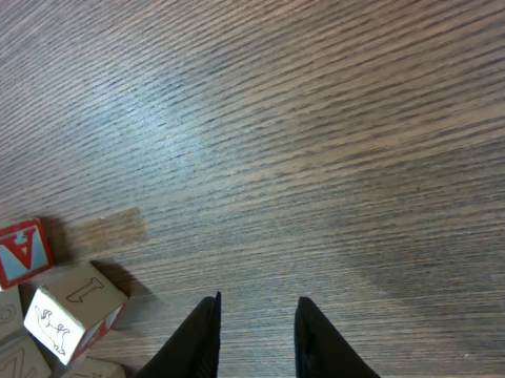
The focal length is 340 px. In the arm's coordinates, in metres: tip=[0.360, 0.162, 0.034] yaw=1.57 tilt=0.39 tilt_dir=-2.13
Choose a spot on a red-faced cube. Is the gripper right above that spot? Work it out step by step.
Red-faced cube: pixel (2, 256)
Where the gripper would land: (295, 251)
Gap right in the image ≈ -0.139 m
Gap up in the image ≈ -0.014 m
Image right, in the arm's axes = (cos(yaw), sin(yaw)) = (cos(1.57), sin(1.57)) = (0.001, 1.000)
Image up, in the arm's axes = (-sin(yaw), cos(yaw)) = (-1.000, 0.001)
Move = gap right * image right + gap up * image up = -0.139 * (0.001, 1.000) + (-0.014) * (-1.000, 0.001) = (0.014, -0.139) m
Goal = tip + move = (0.360, 0.162) + (0.014, -0.139) = (0.374, 0.023) m
Distance to move = sqrt(0.014^2 + (-0.139)^2) = 0.140 m
Lined up (within 0.02 m)? 0.140 >= 0.02, so no
